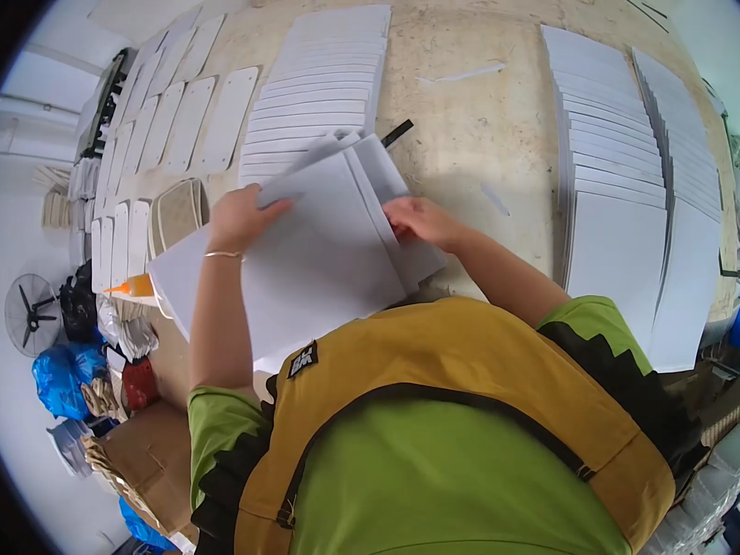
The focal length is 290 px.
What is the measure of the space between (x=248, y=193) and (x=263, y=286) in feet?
0.583

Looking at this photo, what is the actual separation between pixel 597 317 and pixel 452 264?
1.025 ft

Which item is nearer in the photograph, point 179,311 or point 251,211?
point 251,211

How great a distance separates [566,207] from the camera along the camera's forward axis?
0.429m

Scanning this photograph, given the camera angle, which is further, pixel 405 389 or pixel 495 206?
pixel 495 206

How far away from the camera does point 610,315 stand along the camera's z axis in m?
0.231

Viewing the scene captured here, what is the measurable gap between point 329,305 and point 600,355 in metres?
0.401

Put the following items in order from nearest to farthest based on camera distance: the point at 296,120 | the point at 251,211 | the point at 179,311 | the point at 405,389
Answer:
the point at 405,389 < the point at 251,211 < the point at 179,311 < the point at 296,120

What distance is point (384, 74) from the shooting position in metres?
0.490

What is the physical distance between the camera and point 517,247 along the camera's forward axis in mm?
472

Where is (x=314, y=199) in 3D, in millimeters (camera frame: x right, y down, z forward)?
(-89, -123, 438)

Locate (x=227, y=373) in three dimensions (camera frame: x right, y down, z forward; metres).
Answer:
(-0.185, 0.123, 0.319)

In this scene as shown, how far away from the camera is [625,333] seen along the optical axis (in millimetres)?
197

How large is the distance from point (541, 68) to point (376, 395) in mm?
692

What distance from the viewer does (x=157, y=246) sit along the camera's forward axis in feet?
1.868

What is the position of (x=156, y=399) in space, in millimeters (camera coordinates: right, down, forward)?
(-1650, 920, 1563)

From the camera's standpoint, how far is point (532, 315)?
31.7 cm

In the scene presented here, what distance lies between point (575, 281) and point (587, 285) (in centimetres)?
2.7

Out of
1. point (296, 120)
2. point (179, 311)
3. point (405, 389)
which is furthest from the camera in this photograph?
point (296, 120)

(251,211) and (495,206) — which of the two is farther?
(495,206)

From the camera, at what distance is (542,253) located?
46.4cm

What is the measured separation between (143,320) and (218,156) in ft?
5.480

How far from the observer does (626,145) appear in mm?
348
